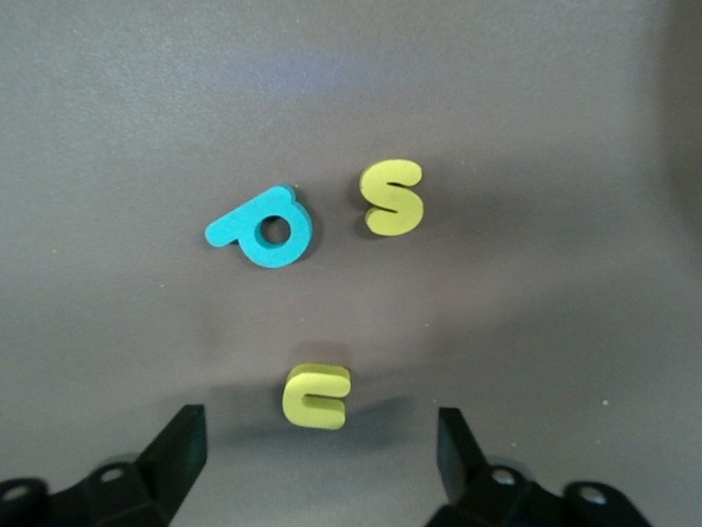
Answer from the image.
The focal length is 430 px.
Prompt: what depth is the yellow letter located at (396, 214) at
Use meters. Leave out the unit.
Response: 0.140

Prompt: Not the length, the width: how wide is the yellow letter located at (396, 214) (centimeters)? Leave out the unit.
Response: 1.7

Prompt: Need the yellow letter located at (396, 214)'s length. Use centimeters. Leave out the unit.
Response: 2.4

